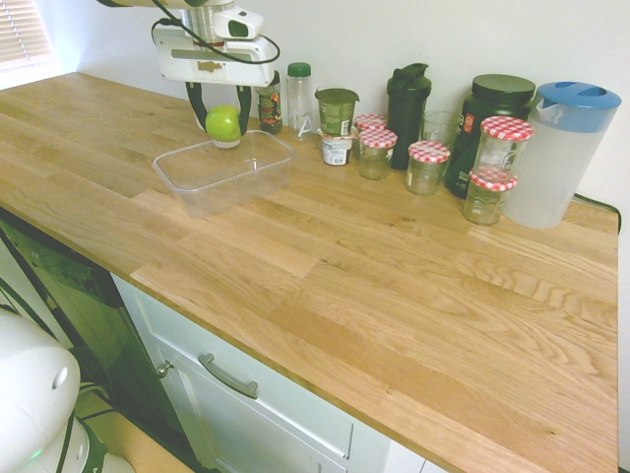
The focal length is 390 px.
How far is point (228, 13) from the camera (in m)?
0.60
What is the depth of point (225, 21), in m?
0.59
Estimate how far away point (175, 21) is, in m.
0.64
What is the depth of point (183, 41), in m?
0.64
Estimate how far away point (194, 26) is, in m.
0.60
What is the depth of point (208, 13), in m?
0.59
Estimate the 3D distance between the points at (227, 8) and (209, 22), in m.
0.04
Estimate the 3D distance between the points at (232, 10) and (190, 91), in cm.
16.3
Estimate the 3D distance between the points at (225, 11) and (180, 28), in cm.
9.6
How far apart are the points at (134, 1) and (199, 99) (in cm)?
20.0
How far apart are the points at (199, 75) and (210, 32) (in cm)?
8.9
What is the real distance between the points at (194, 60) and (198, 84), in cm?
4.5
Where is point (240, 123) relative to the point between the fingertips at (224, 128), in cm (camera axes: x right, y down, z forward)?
3.5, -0.3, -2.4
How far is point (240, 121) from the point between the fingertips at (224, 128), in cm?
4.5
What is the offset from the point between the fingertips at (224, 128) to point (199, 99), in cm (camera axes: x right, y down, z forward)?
-3.7, -4.2, -4.3
